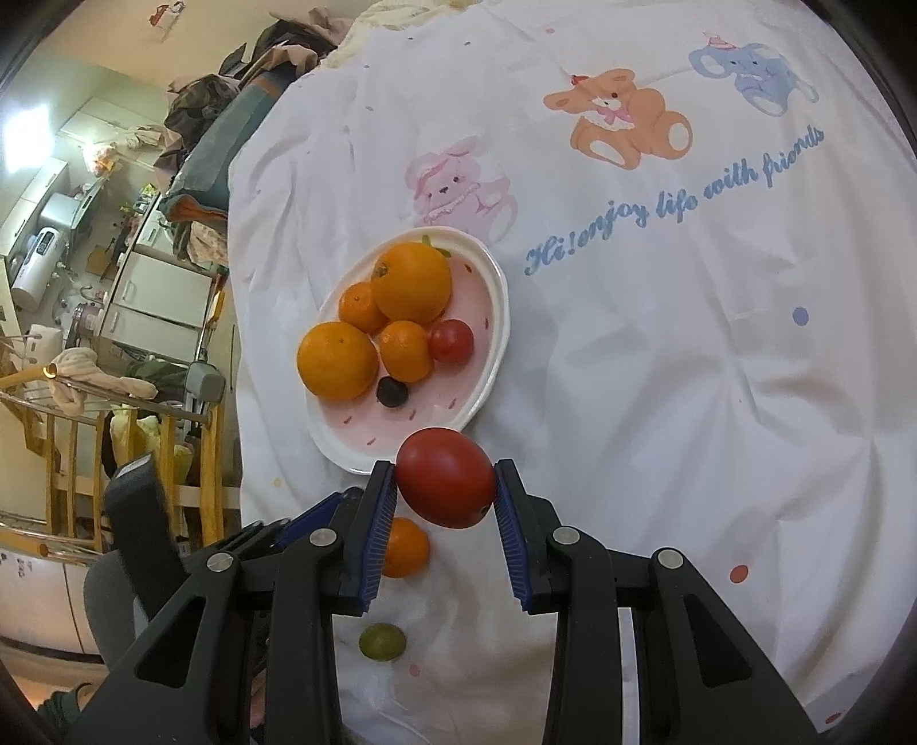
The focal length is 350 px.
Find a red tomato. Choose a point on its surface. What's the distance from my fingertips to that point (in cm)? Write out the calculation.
Where the fingertips would meet: at (448, 479), depth ≈ 12.9 cm
Red tomato: at (446, 479), depth ≈ 11.2 cm
Ahead = object depth - fingertip depth = 11.2 - 12.9 = -1.7 cm
Right of the fingertips ≈ -0.1 cm
Down from the fingertips ≈ -0.5 cm
Straight-line distance = √(ahead² + right² + down²) = √((-1.7)² + (-0.1)² + (-0.5)²) = 1.8 cm
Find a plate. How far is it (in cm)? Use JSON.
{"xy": [493, 367], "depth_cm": 19.8}
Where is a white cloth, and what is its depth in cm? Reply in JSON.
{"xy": [659, 373], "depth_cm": 15.3}
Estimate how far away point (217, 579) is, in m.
0.057
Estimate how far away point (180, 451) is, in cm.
145.3
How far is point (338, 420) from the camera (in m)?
0.281
